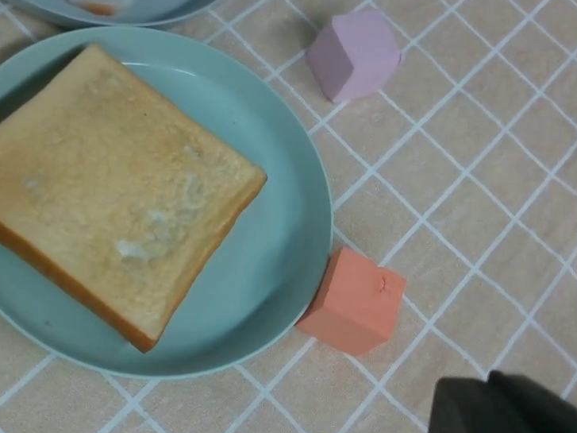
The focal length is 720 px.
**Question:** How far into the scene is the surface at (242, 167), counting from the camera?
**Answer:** 0.365 metres

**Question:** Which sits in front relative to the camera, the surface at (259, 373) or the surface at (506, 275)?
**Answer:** the surface at (259, 373)

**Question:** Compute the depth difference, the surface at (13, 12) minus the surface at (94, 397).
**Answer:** 0.075 metres

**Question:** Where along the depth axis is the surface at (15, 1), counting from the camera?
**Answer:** 0.378 metres

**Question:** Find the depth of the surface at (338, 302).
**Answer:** 0.340 metres

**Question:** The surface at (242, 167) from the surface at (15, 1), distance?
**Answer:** 0.153 metres

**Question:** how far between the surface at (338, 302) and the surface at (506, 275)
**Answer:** 0.137 metres

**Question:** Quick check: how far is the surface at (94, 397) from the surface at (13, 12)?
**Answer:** 0.217 metres

